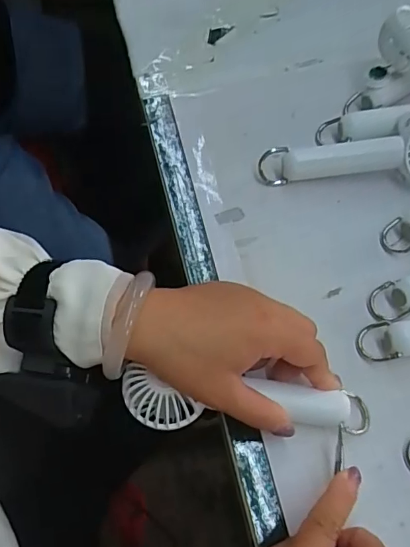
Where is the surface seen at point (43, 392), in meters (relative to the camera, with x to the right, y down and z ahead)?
(-0.102, 0.076, 0.287)

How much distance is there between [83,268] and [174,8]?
0.356m

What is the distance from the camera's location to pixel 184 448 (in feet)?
3.277

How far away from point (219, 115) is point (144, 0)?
0.178 m

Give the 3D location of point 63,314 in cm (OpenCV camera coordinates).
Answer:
(-8.5, 2.5, 27.7)

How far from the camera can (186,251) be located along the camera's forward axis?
38.5 cm

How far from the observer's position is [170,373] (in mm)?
277

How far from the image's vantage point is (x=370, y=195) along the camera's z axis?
0.418 metres

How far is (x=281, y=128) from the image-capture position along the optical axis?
0.456 metres

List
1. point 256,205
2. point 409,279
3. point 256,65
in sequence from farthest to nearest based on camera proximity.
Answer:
point 256,65 > point 256,205 > point 409,279

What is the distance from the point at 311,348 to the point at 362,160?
0.642 ft

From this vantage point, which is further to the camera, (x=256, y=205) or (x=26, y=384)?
(x=256, y=205)

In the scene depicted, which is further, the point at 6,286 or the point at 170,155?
the point at 170,155

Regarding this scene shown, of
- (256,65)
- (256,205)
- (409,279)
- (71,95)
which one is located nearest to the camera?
(409,279)

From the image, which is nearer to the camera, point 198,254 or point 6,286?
point 6,286

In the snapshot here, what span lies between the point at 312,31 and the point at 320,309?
303mm

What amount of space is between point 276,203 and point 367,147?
0.279 feet

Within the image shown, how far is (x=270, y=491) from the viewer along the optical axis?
30.0 cm

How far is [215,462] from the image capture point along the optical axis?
0.983m

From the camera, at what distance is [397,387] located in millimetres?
341

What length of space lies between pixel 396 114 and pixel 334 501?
0.327m

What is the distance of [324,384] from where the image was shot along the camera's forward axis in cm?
30.8

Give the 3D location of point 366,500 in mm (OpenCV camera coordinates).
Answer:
(103, 145, 298)
